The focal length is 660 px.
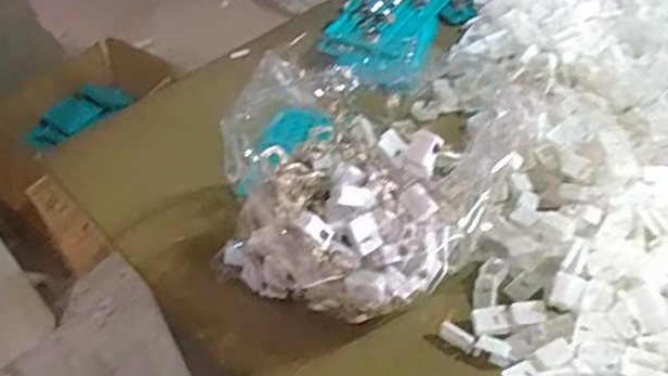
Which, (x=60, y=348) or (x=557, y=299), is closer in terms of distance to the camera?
(x=557, y=299)

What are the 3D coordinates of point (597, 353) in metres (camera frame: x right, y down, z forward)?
(0.186, 0.117, 0.463)

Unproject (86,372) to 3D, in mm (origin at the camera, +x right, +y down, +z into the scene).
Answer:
(-478, 355, 1276)

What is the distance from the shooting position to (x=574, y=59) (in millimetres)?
682

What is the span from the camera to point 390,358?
1.679 feet

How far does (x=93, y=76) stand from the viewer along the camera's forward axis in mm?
1625

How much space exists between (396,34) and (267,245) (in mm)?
332

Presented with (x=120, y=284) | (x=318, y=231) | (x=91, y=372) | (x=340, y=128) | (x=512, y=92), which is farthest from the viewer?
(x=120, y=284)

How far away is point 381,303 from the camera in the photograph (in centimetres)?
48.3

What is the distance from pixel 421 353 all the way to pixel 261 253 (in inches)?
5.82

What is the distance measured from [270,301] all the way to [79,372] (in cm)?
88.5

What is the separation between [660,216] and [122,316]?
3.641 feet

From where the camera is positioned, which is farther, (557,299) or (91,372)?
(91,372)

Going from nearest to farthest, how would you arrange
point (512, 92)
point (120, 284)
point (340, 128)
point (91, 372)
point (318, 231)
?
1. point (318, 231)
2. point (340, 128)
3. point (512, 92)
4. point (91, 372)
5. point (120, 284)

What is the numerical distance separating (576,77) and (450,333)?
32.3cm

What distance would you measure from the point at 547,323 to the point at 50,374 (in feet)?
3.54

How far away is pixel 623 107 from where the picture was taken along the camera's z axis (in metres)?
0.65

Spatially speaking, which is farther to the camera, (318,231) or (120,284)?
(120,284)

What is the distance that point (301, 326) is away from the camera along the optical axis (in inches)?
20.88

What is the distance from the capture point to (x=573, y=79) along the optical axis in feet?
2.23

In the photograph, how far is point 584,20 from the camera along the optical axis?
0.72 metres

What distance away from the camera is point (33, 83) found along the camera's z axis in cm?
152.6

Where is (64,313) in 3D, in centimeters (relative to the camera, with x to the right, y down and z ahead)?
(-57.3, 26.7, 140.7)
